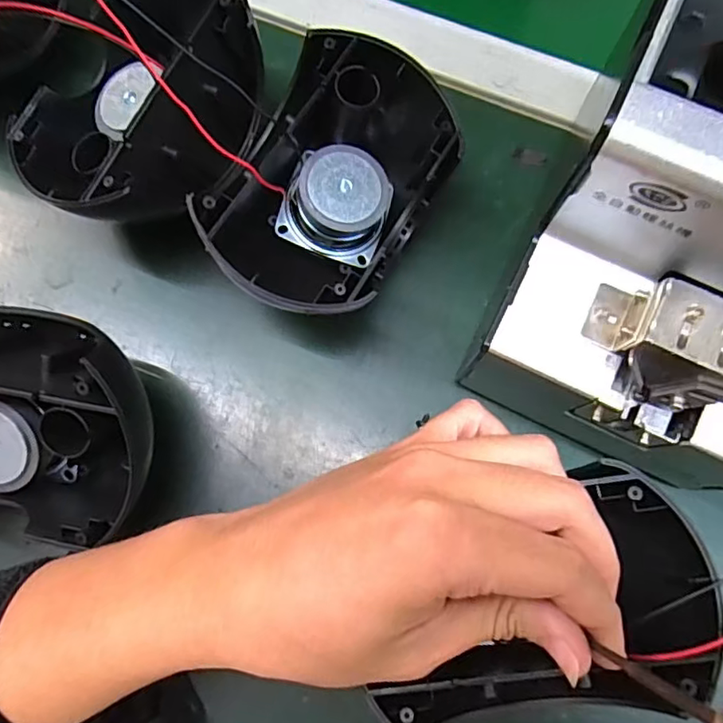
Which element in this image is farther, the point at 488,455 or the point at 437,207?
the point at 437,207

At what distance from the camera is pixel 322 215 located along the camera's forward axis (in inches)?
10.54

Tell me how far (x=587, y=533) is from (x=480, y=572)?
0.145 feet

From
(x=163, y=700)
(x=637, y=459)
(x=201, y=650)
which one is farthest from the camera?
(x=637, y=459)

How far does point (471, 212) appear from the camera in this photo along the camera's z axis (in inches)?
12.70

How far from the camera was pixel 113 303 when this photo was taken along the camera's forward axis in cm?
30.9

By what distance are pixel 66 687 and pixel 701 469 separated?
0.878 feet

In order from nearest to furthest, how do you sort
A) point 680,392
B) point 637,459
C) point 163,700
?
point 680,392 → point 163,700 → point 637,459

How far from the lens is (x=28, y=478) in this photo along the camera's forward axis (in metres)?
0.251

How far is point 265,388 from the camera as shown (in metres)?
0.299

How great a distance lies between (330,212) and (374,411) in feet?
0.331

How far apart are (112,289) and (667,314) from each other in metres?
0.265

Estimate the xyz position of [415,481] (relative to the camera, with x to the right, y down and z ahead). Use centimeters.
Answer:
(1.6, 3.6, 17.1)

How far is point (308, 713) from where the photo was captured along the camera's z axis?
26.7 cm

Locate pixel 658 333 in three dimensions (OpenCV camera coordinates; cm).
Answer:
(10.2, -1.0, 19.9)

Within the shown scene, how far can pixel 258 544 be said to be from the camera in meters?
0.184

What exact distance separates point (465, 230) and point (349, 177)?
0.266 feet

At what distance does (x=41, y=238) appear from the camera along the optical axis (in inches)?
12.47

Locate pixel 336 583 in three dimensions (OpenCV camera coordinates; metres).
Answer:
(-0.007, 0.063, 0.164)

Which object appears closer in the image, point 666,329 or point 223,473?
point 666,329

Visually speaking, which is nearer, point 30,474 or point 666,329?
point 666,329

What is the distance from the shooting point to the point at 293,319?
1.011 ft

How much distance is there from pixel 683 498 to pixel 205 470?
0.791 ft
